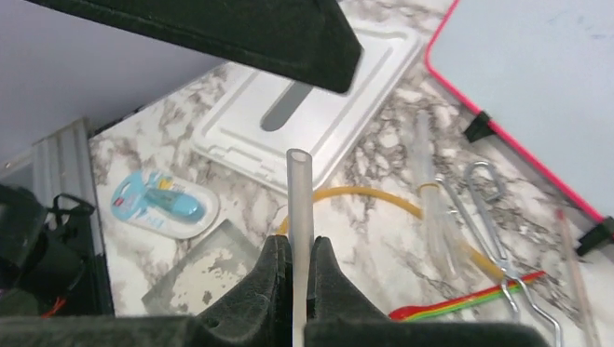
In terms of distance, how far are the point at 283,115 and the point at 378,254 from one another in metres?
0.22

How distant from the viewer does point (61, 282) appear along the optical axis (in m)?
0.44

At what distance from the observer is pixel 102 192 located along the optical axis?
1.817 feet

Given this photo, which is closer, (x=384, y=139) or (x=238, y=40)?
(x=238, y=40)

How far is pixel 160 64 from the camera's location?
0.66 m

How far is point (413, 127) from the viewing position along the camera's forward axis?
0.47 meters

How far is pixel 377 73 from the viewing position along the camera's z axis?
0.52 metres

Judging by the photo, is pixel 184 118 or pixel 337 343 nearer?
pixel 337 343

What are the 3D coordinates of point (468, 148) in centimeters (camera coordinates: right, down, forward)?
(17.2, -2.7, 42.7)

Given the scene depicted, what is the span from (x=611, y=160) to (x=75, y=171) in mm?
644

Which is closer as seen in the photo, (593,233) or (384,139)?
(593,233)

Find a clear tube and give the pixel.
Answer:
[297,200]

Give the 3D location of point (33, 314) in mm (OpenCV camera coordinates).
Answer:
(-318, 164, 466)

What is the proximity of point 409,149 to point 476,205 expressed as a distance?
10.0 centimetres

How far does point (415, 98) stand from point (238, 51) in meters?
0.42

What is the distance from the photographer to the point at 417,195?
0.41 metres

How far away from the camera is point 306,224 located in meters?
0.13

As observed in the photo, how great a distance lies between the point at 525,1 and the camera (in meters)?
0.39
